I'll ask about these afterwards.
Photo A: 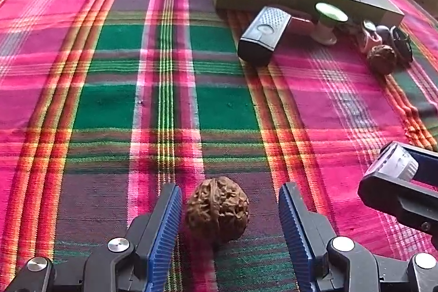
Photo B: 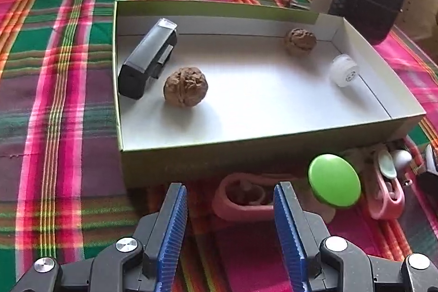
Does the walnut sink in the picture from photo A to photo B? No
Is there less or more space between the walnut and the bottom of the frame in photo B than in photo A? More
